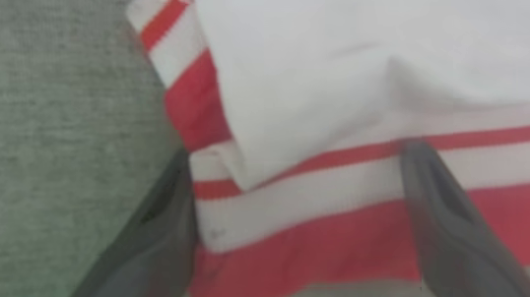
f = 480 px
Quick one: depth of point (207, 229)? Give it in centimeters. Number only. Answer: 10
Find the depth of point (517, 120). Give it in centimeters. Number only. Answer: 11
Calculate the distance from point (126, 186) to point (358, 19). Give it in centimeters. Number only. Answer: 6
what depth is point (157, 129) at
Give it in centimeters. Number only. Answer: 10
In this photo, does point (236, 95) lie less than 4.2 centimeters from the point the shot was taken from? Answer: No
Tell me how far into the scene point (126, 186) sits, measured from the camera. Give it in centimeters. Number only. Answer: 10
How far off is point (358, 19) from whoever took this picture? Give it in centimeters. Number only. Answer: 10
